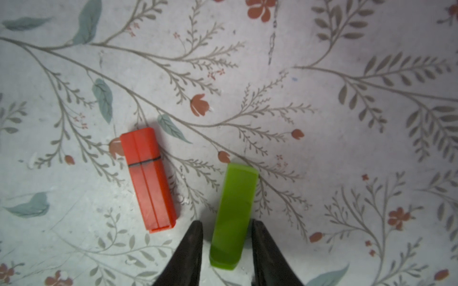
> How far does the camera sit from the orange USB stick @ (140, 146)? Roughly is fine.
9 centimetres
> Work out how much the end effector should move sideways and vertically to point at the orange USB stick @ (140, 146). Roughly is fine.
5 centimetres to the left, 5 centimetres up
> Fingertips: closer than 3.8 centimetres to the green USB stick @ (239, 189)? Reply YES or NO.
YES
